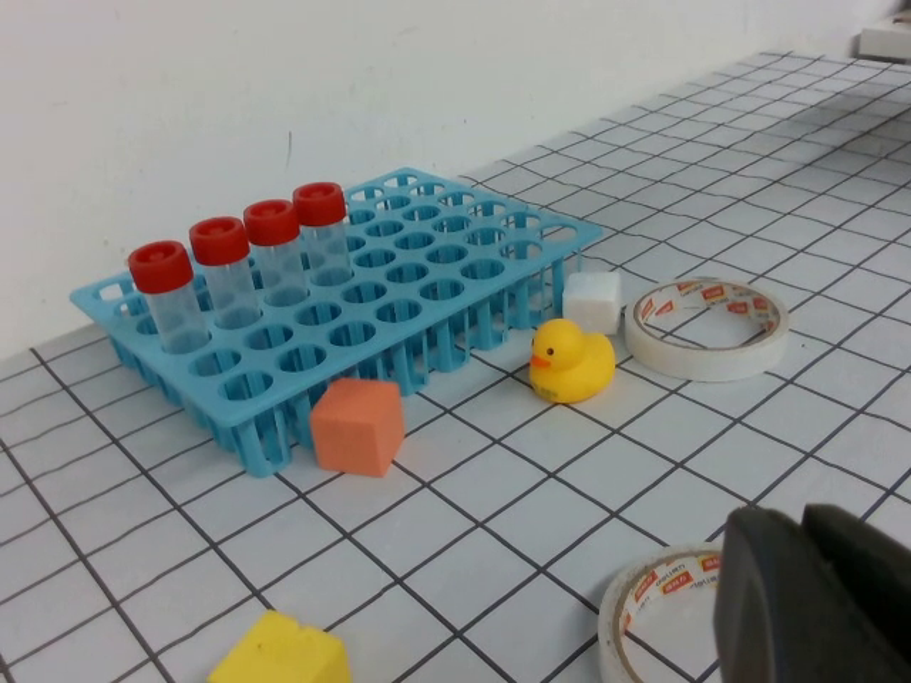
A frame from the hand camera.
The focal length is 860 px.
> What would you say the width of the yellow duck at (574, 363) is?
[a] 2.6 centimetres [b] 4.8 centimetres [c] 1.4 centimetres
[b]
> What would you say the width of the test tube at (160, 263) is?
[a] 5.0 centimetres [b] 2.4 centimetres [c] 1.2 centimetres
[b]
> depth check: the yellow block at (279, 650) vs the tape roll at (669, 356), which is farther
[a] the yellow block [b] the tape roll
[b]
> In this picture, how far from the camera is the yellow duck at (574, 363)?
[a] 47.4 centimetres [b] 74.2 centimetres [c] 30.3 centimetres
[a]
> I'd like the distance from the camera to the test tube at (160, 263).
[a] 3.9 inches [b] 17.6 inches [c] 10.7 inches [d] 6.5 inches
[b]
